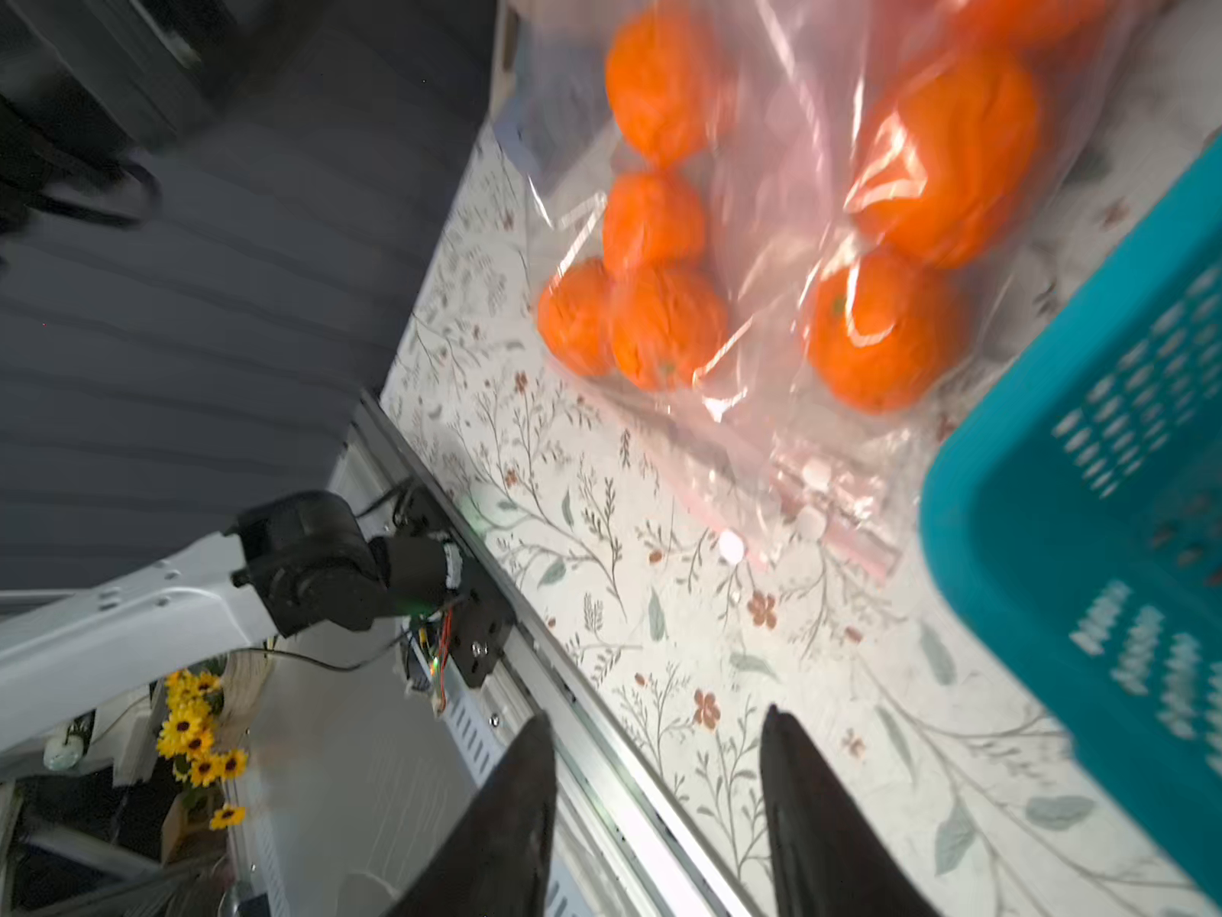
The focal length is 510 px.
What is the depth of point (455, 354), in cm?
51.1
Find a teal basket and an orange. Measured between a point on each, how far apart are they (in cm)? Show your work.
Teal basket: pixel (1171, 510), depth ≈ 18.3 cm
Orange: pixel (890, 332), depth ≈ 20.1 cm
Gap across the image ≈ 11.2 cm
Depth gap = 20.1 - 18.3 = 1.8 cm
Distance = √(gap across the image² + depth gap²) = √(11.2² + 1.8²) = 11.3 cm
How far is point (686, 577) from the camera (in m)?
0.31
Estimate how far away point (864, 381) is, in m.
0.21
